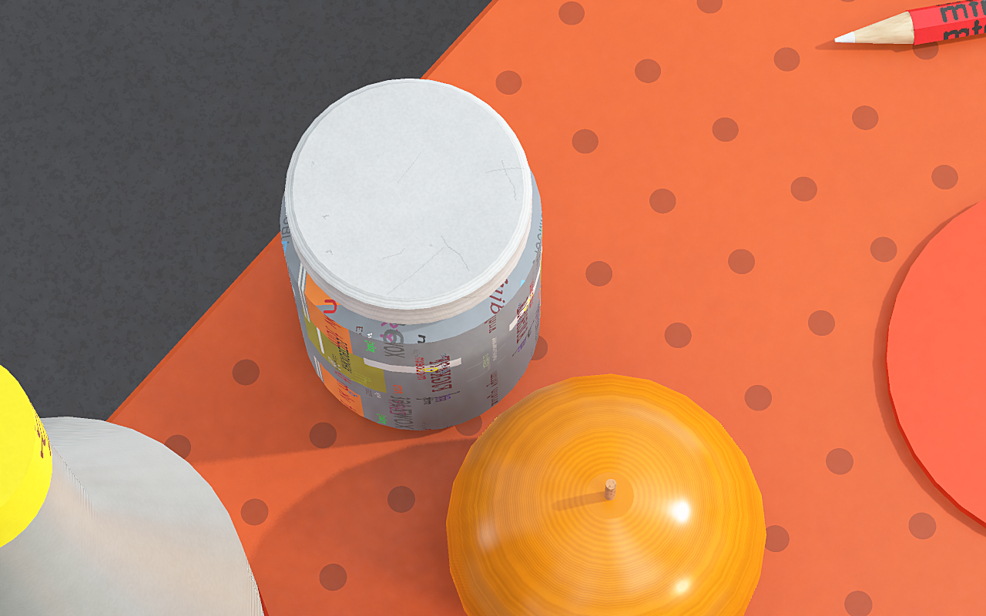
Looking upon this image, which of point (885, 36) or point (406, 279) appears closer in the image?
point (406, 279)

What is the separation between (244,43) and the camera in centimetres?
171.9

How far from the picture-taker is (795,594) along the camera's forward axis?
741 mm

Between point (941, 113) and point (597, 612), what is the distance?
7.64 inches

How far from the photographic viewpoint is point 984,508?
2.441 ft

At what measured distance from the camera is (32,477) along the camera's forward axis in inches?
17.54

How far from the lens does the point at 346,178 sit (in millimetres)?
673

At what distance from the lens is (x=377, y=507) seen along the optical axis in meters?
0.750

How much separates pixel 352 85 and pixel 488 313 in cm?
104.0

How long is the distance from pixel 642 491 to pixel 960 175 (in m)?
0.159

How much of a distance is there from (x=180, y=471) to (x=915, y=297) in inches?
10.81

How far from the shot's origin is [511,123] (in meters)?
0.784

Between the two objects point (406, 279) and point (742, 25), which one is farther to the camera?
point (742, 25)

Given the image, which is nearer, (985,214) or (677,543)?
(677,543)

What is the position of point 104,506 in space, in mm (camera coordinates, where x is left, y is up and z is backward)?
(69, -35, -509)

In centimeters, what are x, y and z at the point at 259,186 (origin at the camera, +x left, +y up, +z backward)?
(13.8, 7.2, -169.0)

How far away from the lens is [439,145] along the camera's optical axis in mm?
675

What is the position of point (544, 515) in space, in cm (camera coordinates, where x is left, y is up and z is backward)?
(-1.2, -4.9, -67.5)

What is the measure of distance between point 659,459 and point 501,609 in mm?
52

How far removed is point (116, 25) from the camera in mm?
1724

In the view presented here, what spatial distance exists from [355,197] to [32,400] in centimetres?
100.7
